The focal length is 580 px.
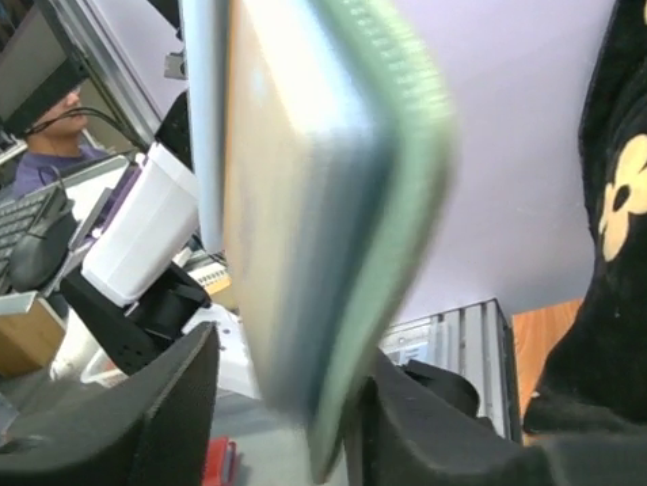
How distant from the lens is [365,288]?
3.23 inches

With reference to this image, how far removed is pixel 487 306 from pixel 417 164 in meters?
0.742

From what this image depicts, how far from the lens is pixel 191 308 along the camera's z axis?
20.67 inches

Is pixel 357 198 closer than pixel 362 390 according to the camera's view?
Yes

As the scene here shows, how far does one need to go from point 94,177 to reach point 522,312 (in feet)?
1.763

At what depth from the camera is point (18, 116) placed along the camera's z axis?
2.373ft

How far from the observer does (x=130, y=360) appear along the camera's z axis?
0.506 m

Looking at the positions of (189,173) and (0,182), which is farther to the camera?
(0,182)

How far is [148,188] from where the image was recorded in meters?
0.413

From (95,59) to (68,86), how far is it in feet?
0.423

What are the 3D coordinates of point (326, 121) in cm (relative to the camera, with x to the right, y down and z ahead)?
(0.0, -1.5, 7.1)

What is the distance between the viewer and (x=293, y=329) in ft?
0.310

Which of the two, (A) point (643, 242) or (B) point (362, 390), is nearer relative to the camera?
(B) point (362, 390)

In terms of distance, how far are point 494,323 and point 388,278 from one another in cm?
69.7

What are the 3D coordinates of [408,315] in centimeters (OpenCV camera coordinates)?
(11.9, 10.3, 82.4)

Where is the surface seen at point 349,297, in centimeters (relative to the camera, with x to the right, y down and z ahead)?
(0.4, 0.8, 8.5)

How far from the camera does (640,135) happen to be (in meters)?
0.534

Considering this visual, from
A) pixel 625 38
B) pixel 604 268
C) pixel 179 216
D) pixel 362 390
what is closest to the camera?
pixel 362 390

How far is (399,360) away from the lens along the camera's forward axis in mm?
761

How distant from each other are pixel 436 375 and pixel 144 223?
261 millimetres

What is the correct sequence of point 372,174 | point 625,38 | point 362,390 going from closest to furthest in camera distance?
point 372,174 < point 362,390 < point 625,38

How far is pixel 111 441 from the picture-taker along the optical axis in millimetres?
72
